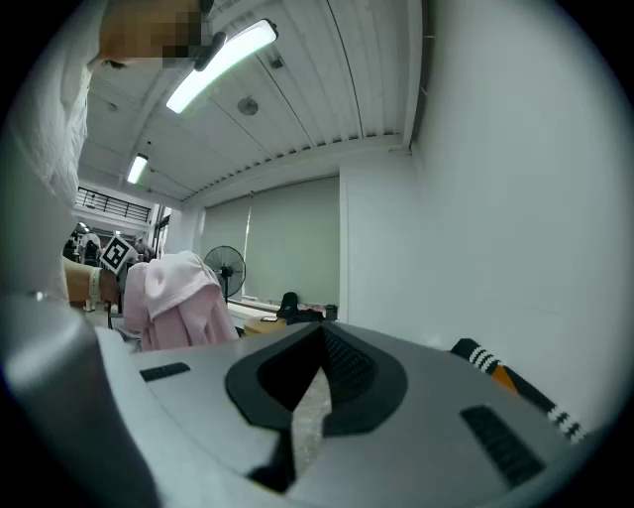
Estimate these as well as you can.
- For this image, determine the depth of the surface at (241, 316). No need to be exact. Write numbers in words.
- Two hundred fourteen centimetres
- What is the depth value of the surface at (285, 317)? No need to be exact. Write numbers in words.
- One hundred eighty-seven centimetres
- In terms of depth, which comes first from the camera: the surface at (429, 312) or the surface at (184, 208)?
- The surface at (429, 312)
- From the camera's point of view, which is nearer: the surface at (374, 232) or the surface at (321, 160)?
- The surface at (374, 232)
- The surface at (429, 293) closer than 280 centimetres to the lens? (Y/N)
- Y
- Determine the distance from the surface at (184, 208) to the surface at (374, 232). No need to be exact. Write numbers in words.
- Four hundred ninety-seven centimetres
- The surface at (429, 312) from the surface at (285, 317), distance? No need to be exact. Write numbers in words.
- One hundred seventy-two centimetres
